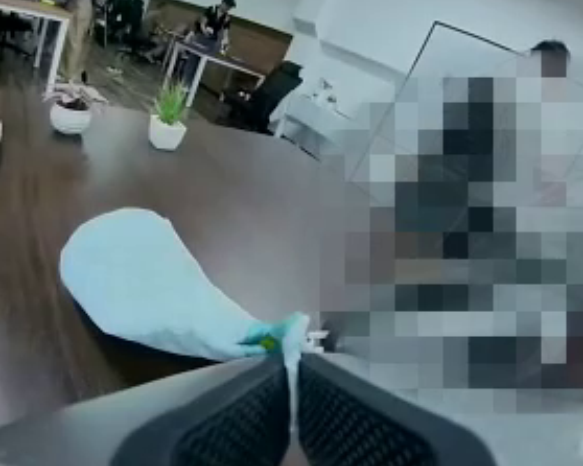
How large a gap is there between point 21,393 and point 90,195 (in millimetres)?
240

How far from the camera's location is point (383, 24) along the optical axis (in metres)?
2.79

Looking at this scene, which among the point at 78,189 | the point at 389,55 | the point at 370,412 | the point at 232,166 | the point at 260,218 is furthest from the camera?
the point at 389,55

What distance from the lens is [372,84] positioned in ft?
9.84

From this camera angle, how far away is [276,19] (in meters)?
3.51

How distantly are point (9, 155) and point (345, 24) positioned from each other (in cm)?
365.0

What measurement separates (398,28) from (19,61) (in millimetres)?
4027

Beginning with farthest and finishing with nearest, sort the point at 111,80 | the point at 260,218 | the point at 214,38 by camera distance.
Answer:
1. the point at 214,38
2. the point at 111,80
3. the point at 260,218

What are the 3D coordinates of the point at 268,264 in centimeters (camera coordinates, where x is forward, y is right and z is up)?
(37.9, -2.7, -3.8)

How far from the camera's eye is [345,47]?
121.14 inches

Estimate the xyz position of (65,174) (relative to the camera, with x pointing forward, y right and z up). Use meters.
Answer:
(0.333, -0.278, 0.067)

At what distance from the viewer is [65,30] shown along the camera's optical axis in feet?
5.98

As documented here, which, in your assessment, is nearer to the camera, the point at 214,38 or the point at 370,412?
the point at 370,412

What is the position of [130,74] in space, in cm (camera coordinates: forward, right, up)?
(375.5, -226.1, 218.5)

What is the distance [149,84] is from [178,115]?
13.360 feet

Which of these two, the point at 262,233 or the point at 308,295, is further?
the point at 262,233

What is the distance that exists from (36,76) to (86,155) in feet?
10.54

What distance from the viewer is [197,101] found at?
384.5 cm

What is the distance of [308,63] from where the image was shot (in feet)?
11.15

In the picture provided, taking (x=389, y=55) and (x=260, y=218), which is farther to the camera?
(x=389, y=55)

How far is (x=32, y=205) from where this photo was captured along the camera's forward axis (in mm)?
267

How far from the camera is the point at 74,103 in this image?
1.245ft

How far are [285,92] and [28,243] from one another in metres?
3.41
